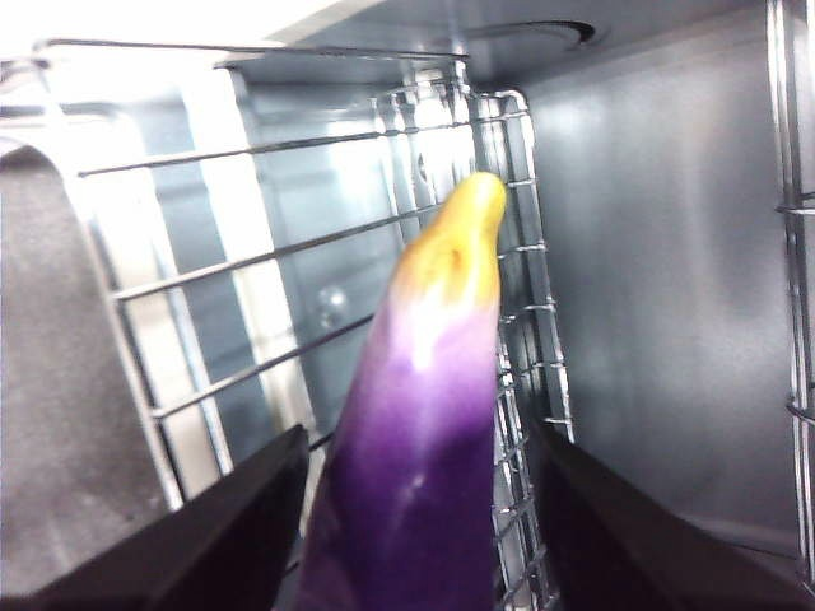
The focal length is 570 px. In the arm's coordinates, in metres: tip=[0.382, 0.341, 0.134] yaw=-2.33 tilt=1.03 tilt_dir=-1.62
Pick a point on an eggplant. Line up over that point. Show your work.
Eggplant: at (400, 525)
Where the gripper would land: (422, 441)
Error right in the image ≈ -0.012 m
Error up in the image ≈ -0.015 m
Image right, in the arm's axes = (cos(yaw), sin(yaw)) = (cos(-2.33), sin(-2.33)) = (-0.688, -0.725)
Image up, in the arm's axes = (-sin(yaw), cos(yaw)) = (0.725, -0.688)
Move = error right × image right + error up × image up = -0.012 × (-0.688, -0.725) + (-0.015) × (0.725, -0.688) = (-0.003, 0.019) m
Goal = tip + move = (0.382, 0.341) + (-0.003, 0.019) = (0.379, 0.360) m
Length of the move = √((-0.003)² + 0.019²) = 0.019 m
Already lined up (within 0.02 m)? 0.019 < 0.02, so yes
